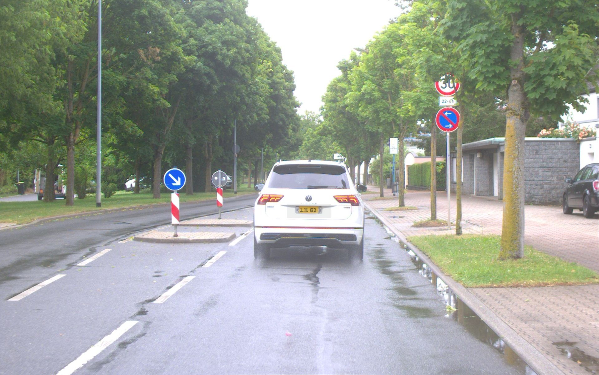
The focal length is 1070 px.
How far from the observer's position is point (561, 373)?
310 inches

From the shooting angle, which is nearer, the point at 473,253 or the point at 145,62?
the point at 473,253

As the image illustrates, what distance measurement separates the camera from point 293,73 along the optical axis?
79912 millimetres

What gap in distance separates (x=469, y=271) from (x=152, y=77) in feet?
115

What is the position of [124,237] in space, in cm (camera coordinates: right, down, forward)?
(-358, 110, 2214)

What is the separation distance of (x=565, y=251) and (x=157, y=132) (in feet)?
115

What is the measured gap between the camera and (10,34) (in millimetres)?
28462

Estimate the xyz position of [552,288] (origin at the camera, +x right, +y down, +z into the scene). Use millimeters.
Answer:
(3106, 1265, 13027)

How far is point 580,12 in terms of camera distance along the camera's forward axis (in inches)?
625

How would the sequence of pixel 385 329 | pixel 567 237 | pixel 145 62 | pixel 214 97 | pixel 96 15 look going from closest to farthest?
pixel 385 329 < pixel 567 237 < pixel 96 15 < pixel 145 62 < pixel 214 97

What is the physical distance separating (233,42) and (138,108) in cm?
691

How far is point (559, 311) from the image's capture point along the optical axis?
36.2 ft

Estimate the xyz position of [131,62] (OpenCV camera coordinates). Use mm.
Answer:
(-6565, -4770, 42294)

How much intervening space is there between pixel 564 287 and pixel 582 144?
27928 millimetres

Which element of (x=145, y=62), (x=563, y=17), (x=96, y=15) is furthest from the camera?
(x=145, y=62)

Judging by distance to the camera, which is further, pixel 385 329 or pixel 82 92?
pixel 82 92

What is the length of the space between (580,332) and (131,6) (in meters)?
32.8

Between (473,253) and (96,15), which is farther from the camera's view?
(96,15)

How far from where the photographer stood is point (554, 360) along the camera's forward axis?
8501 mm

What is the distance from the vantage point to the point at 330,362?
8246mm

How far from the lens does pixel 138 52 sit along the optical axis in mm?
44119

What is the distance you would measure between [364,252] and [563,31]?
4482mm

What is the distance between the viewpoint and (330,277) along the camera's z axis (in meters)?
14.8
